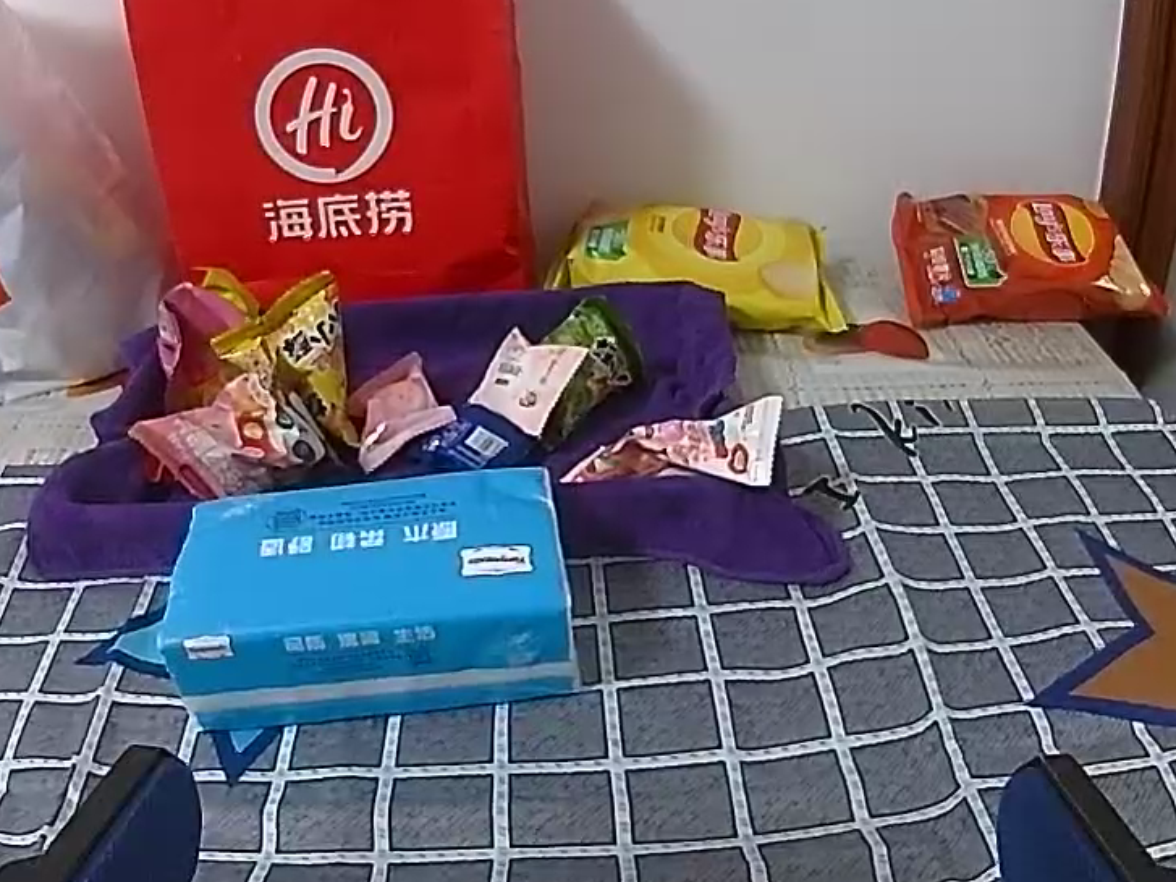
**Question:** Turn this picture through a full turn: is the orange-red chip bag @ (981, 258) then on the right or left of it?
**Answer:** Right.

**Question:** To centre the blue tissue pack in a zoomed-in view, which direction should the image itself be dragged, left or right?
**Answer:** Right.

